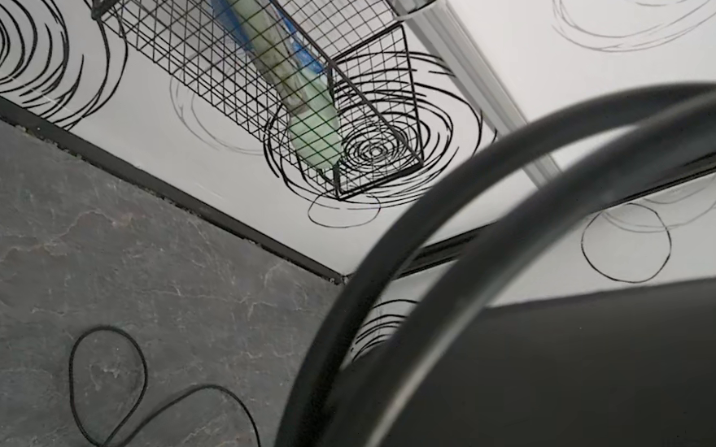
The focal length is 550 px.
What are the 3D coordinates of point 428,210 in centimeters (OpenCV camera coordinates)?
(1.2, -0.2, 10.3)

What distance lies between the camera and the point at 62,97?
59.4cm

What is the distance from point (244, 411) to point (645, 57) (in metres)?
0.64

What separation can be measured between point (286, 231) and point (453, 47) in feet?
1.46

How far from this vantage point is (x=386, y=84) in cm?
66.0

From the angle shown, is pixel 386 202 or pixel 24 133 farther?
pixel 386 202

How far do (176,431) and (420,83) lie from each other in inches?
18.86

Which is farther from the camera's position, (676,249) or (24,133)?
(676,249)

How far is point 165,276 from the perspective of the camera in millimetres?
672

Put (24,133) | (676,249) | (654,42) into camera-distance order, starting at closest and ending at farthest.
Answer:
1. (24,133)
2. (654,42)
3. (676,249)

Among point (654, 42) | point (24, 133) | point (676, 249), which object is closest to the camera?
point (24, 133)

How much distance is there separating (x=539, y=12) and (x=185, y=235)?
49.7 cm

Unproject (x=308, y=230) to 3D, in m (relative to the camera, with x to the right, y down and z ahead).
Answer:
(-0.090, 0.011, 0.921)

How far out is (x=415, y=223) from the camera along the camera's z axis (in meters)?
0.10

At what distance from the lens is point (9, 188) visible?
52.1cm

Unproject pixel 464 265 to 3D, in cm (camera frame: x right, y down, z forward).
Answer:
(1.3, 0.5, 7.3)

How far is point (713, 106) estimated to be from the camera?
75mm

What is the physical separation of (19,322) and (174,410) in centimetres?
20.4

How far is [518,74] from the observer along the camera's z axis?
0.66 m

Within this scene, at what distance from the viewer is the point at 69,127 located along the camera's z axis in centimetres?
63.1

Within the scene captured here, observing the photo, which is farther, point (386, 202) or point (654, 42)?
point (386, 202)

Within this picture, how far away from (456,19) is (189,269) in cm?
43.8

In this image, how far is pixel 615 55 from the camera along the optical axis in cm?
65.9
